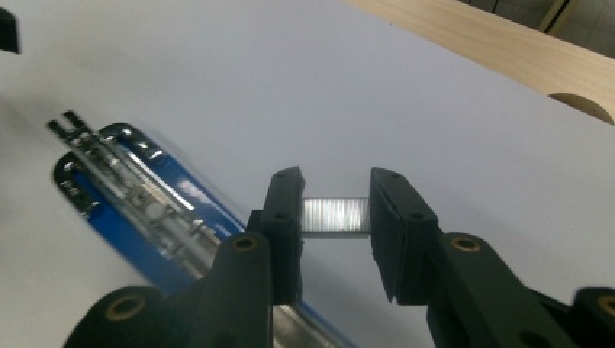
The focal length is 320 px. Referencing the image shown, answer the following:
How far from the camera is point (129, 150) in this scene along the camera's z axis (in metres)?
0.181

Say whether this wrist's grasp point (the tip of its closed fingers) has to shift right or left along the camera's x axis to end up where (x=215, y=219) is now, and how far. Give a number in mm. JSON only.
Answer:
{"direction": "left", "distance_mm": 55}

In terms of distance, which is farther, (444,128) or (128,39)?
(128,39)

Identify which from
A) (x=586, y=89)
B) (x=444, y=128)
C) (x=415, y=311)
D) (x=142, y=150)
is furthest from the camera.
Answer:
(x=586, y=89)

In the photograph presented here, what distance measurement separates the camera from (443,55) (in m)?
0.242

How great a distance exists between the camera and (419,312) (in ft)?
0.490

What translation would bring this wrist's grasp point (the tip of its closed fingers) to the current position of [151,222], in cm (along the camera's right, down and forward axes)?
(-8.1, 1.6, 3.3)

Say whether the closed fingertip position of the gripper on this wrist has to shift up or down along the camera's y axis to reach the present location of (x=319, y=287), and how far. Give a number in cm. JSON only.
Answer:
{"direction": "down", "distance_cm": 5.1}

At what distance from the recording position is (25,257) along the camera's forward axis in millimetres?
172

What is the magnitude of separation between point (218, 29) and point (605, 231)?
301 mm

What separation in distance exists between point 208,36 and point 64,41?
12.7cm

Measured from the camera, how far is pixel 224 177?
194 mm

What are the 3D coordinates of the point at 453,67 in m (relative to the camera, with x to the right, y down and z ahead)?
(0.109, -0.079, 0.235)

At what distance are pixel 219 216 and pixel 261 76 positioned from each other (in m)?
0.124

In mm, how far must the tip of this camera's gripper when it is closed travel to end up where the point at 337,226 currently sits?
22

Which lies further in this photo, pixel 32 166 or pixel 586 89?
pixel 586 89

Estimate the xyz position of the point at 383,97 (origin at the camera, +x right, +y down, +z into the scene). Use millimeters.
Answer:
(54, -53, 222)

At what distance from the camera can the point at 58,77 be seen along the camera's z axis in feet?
0.813

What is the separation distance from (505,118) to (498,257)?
0.589 ft

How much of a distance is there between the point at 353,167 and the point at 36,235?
18.7 cm

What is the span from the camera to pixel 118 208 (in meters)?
0.160

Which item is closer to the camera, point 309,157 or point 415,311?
point 415,311

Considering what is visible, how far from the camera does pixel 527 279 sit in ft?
0.510

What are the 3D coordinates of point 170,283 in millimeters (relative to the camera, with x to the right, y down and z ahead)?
(-64, 52, 148)

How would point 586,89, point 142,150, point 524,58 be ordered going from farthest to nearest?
point 524,58
point 586,89
point 142,150

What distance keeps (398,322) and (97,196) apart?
0.169 meters

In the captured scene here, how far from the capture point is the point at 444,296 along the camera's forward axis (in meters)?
0.064
